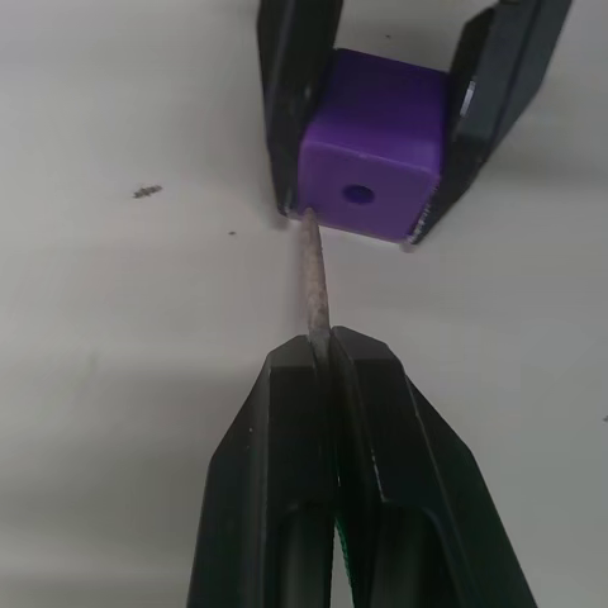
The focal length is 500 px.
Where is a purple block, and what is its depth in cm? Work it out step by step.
Location: (371, 148)
Edges: (353, 231), (394, 61)
Size in the image = sqrt((394 - 353)^2 + (231 - 61)^2) = 175 px
Actual size: about 3.7 cm
Depth = focal length * actual size / size in the image = 500 * 3.7 / 175 = 10.6 cm
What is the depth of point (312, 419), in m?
0.065
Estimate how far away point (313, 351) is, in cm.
8.6
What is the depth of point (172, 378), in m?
0.109
